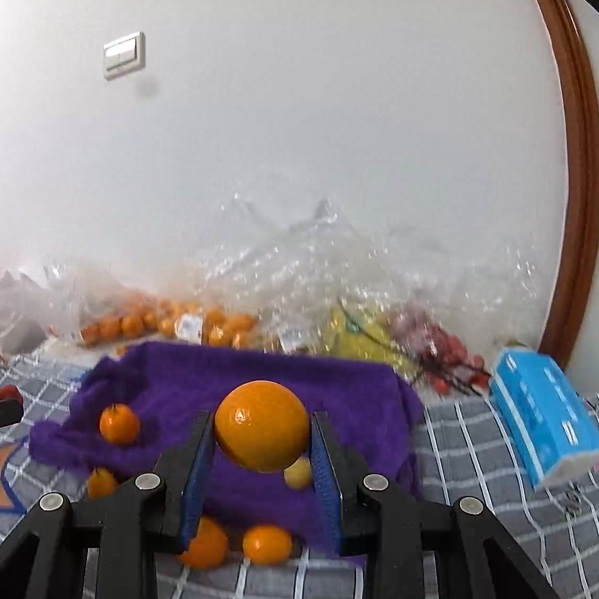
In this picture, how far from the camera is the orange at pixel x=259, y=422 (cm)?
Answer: about 10.4 cm
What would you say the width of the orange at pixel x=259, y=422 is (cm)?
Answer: about 3.3 cm
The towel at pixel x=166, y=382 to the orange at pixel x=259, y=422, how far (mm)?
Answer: about 324 mm
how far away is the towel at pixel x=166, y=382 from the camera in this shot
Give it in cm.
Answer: about 40.3 cm
